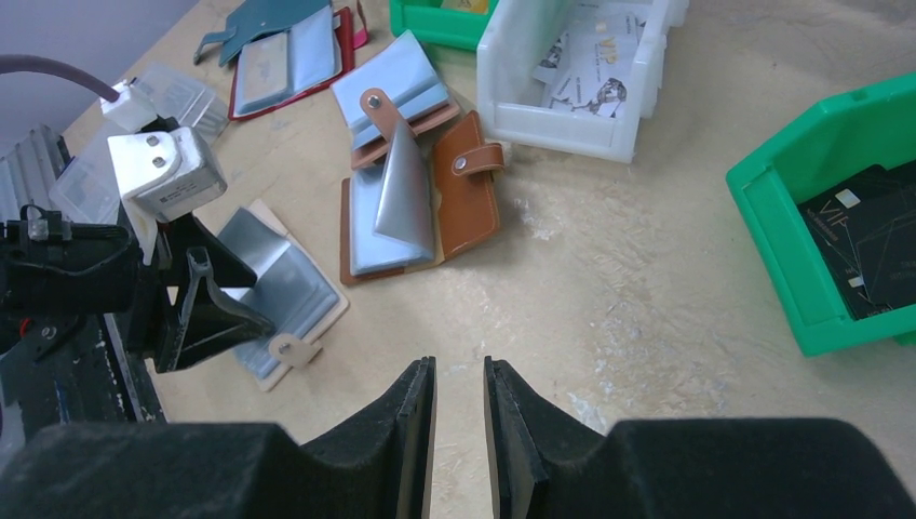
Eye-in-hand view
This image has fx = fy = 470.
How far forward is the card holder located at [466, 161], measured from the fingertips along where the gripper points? 21.7 centimeters.
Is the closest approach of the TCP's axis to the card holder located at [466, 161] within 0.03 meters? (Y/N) N.
